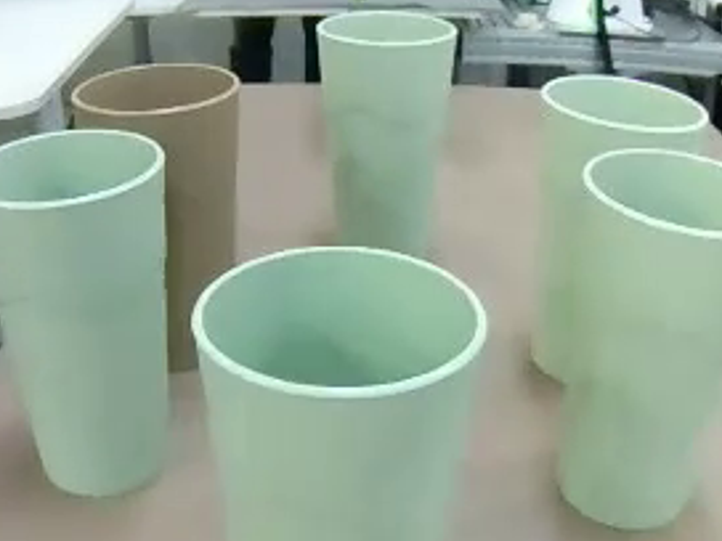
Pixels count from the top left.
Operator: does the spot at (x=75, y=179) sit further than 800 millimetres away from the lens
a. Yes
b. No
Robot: b.
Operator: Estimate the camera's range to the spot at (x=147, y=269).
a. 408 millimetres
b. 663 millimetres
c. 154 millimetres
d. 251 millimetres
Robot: a.
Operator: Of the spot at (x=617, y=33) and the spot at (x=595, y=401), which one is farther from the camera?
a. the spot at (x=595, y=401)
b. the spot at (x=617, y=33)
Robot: b.
